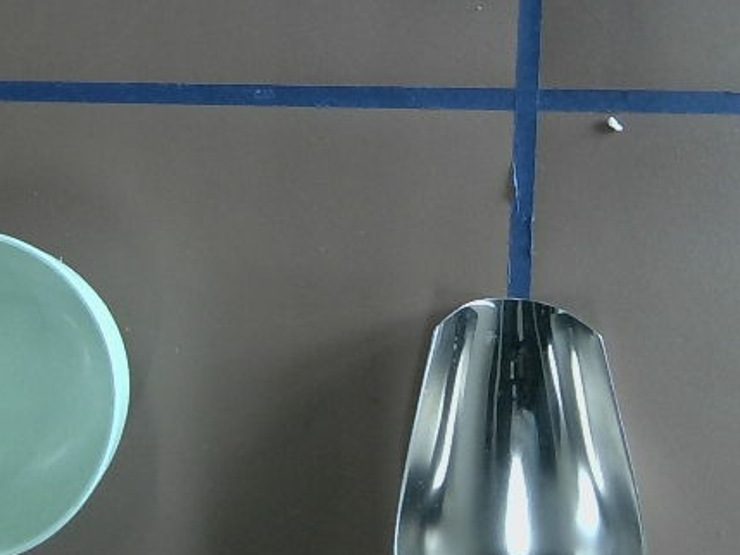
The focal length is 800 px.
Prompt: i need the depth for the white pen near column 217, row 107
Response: Not in the image.

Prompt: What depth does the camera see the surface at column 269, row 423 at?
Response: 368mm.

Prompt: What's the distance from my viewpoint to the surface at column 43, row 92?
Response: 375mm.

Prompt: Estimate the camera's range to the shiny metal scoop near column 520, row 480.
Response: 331mm.

